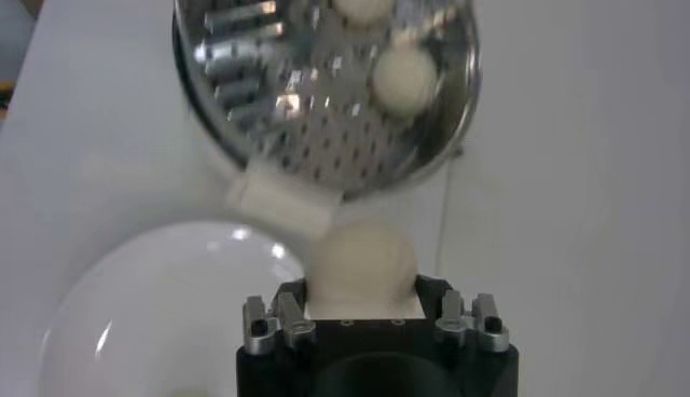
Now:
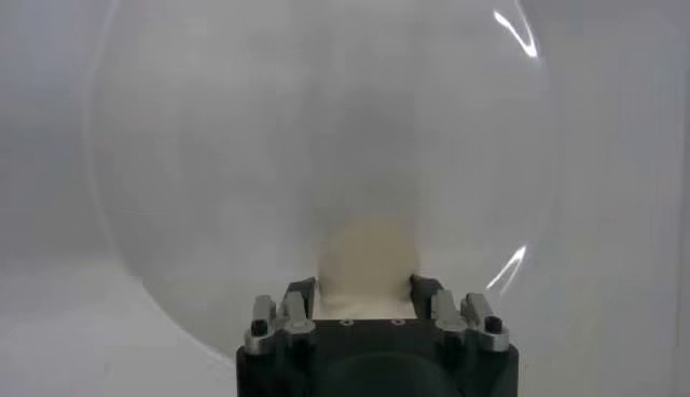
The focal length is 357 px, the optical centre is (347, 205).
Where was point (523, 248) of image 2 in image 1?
out of view
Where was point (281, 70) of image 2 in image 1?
[170, 303]
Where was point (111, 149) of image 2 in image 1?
[57, 342]
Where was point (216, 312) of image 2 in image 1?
out of view
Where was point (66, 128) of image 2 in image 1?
[34, 323]
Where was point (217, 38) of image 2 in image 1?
[138, 285]
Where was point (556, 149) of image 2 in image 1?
hidden
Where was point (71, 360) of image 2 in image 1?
out of view
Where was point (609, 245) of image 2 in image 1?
out of view
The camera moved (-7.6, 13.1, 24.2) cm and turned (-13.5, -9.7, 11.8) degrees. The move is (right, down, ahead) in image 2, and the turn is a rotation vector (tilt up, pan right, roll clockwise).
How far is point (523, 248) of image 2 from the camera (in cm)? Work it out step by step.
Match in image 1: out of view, so can't triangulate
Depth by eye ~ 29.4 cm
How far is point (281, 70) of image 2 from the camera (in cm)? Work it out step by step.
Match in image 1: (170, 303)
Lens distortion: small
Without the rotation = (170, 303) rotated by (13.5, 9.7, -11.8) degrees = (258, 238)
Disparity in y = 238 - 70 = 168 px
Pixels from centre = 238 - 205 = 33 px
Depth = (focal length * move down - pixels from centre * move ahead) / disparity = (357 * 13.1 - 33 * 24.2) / 168 = (4676.7 - 798.6) / 168 = 3878.1 / 168 = 23.1 cm
